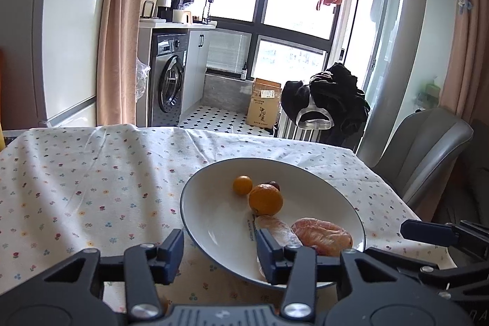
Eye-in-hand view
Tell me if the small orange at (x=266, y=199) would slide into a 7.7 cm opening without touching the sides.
yes

